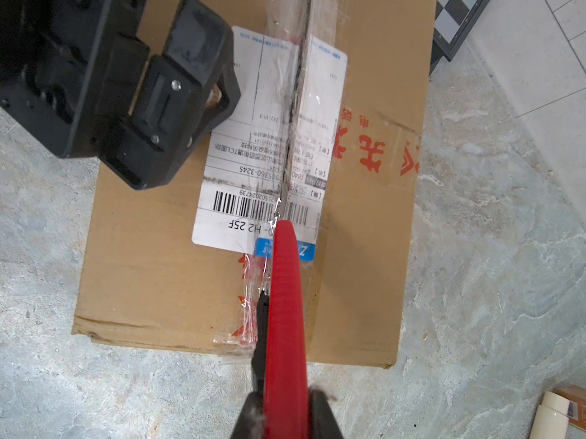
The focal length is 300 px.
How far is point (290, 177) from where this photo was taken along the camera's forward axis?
0.614 ft

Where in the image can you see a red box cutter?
(286, 315)

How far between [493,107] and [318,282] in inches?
15.85

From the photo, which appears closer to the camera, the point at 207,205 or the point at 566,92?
the point at 207,205

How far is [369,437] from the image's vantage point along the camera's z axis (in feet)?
1.118

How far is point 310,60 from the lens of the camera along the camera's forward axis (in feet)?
0.644

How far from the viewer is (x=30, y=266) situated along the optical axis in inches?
9.86

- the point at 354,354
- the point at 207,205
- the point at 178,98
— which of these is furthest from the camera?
the point at 354,354

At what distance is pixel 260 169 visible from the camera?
183 mm

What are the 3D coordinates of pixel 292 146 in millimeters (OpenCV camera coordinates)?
(-1, -41, 189)

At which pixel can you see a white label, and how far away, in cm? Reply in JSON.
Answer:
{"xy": [265, 142], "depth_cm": 18.5}

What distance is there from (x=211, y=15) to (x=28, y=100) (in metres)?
0.069

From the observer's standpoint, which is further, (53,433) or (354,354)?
(53,433)

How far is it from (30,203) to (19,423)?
0.578 feet

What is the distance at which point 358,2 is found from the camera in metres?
0.213

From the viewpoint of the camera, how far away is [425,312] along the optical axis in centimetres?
37.8

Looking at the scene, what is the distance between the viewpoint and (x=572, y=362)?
0.457 metres

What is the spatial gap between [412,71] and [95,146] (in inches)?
8.29

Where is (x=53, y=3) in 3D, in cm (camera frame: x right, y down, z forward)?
(-7.4, -6.3, 9.4)
